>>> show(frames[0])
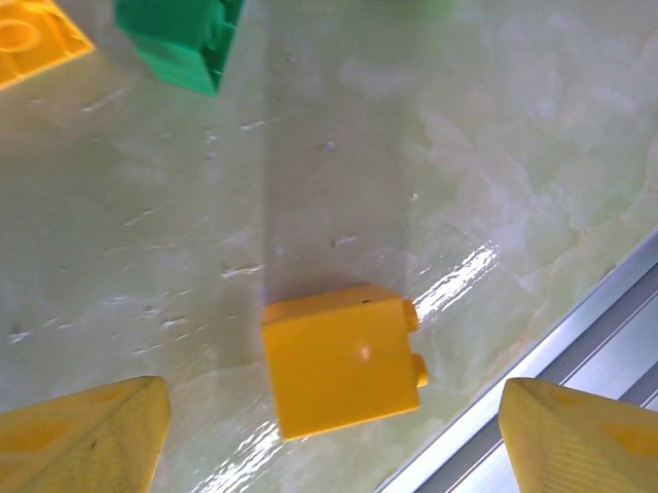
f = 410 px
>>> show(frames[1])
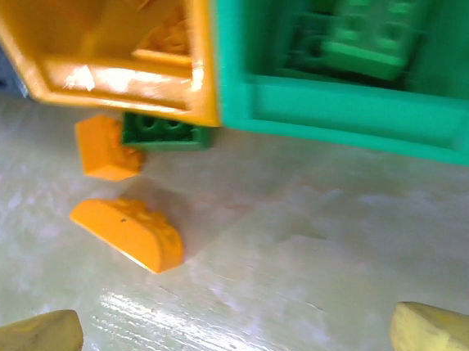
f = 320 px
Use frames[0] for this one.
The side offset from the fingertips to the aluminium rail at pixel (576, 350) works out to 9 centimetres right.
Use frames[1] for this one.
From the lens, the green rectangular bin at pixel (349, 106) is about 14 centimetres away.
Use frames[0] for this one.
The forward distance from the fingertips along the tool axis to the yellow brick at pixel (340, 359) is 1 centimetre.
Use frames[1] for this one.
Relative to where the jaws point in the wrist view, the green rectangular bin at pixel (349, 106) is 5 centimetres up.
